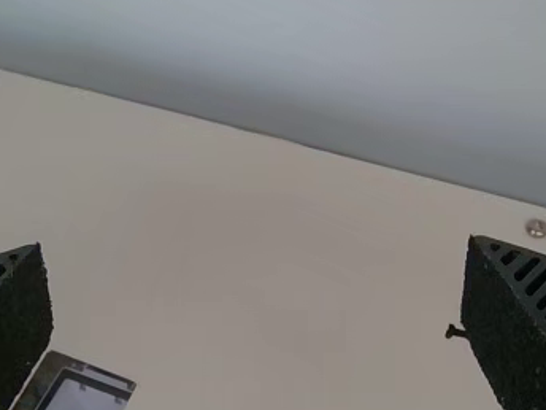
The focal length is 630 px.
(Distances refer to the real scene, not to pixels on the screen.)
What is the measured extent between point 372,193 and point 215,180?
109 millimetres

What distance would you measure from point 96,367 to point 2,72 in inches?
11.71

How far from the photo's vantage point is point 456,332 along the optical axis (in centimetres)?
34.8

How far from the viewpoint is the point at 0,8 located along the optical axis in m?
0.553

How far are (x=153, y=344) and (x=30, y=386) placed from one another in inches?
2.95

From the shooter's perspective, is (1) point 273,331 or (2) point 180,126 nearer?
(1) point 273,331

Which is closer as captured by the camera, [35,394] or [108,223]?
[35,394]

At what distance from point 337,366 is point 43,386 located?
17.2 centimetres

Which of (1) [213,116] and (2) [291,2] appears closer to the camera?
(2) [291,2]

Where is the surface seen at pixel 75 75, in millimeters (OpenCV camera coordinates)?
(-176, -114, 576)

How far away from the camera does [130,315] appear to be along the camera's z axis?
381mm

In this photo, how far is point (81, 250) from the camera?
41.6 centimetres

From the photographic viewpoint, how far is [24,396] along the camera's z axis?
357mm

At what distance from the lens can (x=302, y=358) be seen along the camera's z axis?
0.351 meters

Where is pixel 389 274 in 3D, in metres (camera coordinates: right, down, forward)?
(0.071, 0.043, 0.378)

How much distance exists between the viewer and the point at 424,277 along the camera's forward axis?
1.228 ft

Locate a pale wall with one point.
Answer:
(357, 13)

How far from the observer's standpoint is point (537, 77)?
38.4 centimetres
